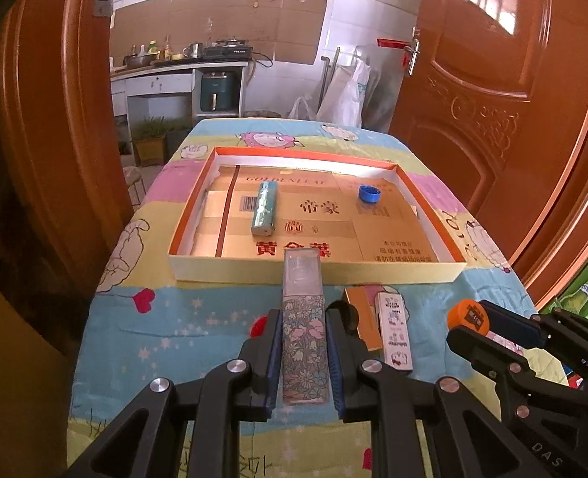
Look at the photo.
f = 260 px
[request] What's farther from the viewpoint: the surface at (327,451) or the surface at (258,245)? Reply in plain English.
[reply] Of the surface at (327,451) and the surface at (258,245), the camera is farther from the surface at (258,245).
[request] What's farther from the viewpoint: the surface at (515,294) or the surface at (392,72)? Reply in plain English.
[reply] Of the surface at (515,294) and the surface at (392,72), the camera is farther from the surface at (392,72).
[request] What's farther from the viewpoint: the surface at (442,211) or the surface at (428,94)? Reply in plain English.
[reply] Of the surface at (442,211) and the surface at (428,94), the camera is farther from the surface at (428,94).
[request] The surface at (483,236) — depth? Answer in cm. Reply in plain English.
[reply] Along the camera's viewing axis, the surface at (483,236) is 34.1 cm out.
[request] how far between the surface at (442,211) and the surface at (327,451)
Answer in cm. Reply in plain English.
[reply] The Euclidean distance from the surface at (442,211) to the surface at (327,451) measures 38.5 cm.
